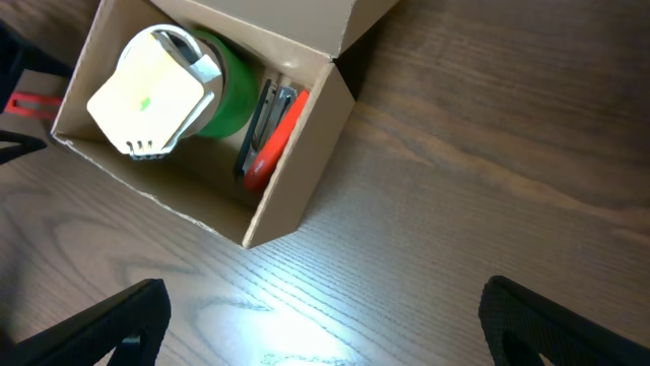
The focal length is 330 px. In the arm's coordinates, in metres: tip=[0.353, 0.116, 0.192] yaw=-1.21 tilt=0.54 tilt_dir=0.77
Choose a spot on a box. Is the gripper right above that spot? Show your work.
Box: pixel (291, 35)
Going straight down, the gripper lands at: (376, 235)
Error right in the picture ≈ -0.044 m
Error up in the picture ≈ 0.134 m
Picture right, in the arm's axes = (cos(yaw), sin(yaw)) = (cos(-1.21), sin(-1.21)) = (0.353, -0.936)
Picture up, in the arm's axes = (-sin(yaw), cos(yaw)) = (0.936, 0.353)
Move = error right × picture right + error up × picture up = -0.044 × (0.353, -0.936) + 0.134 × (0.936, 0.353) = (0.110, 0.088) m
Goal = tip + move = (0.353, 0.116) + (0.110, 0.088) = (0.463, 0.204) m
Length of the move = √(0.110² + 0.088²) = 0.141 m
Lined up (within 0.02 m)? 0.141 ≥ 0.02, so no
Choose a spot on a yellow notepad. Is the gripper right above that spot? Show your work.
Yellow notepad: pixel (140, 106)
Going straight down, the gripper lands at: (376, 235)
Error right in the picture ≈ -0.150 m
Error up in the picture ≈ 0.094 m
Picture right, in the arm's axes = (cos(yaw), sin(yaw)) = (cos(-1.21), sin(-1.21)) = (0.353, -0.936)
Picture up, in the arm's axes = (-sin(yaw), cos(yaw)) = (0.936, 0.353)
Move = error right × picture right + error up × picture up = -0.150 × (0.353, -0.936) + 0.094 × (0.936, 0.353) = (0.035, 0.174) m
Goal = tip + move = (0.353, 0.116) + (0.035, 0.174) = (0.388, 0.290) m
Length of the move = √(0.035² + 0.174²) = 0.177 m
Lined up (within 0.02 m)? 0.177 ≥ 0.02, so no
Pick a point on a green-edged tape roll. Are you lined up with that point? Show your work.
Green-edged tape roll: pixel (238, 103)
Going straight down, the gripper lands at: (376, 235)
Error right in the picture ≈ -0.115 m
Error up in the picture ≈ 0.115 m
Picture right, in the arm's axes = (cos(yaw), sin(yaw)) = (cos(-1.21), sin(-1.21)) = (0.353, -0.936)
Picture up, in the arm's axes = (-sin(yaw), cos(yaw)) = (0.936, 0.353)
Move = error right × picture right + error up × picture up = -0.115 × (0.353, -0.936) + 0.115 × (0.936, 0.353) = (0.067, 0.148) m
Goal = tip + move = (0.353, 0.116) + (0.067, 0.148) = (0.420, 0.264) m
Length of the move = √(0.067² + 0.148²) = 0.162 m
Lined up (within 0.02 m)? 0.162 ≥ 0.02, so no
